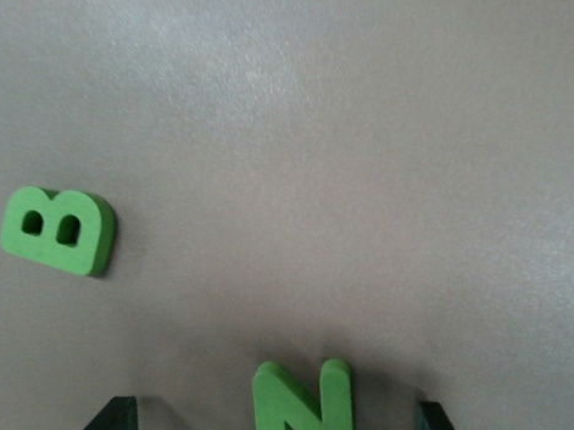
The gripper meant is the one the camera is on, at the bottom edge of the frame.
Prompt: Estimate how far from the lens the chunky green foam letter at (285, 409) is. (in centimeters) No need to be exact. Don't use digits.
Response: fourteen centimetres

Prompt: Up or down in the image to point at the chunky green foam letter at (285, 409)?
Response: up

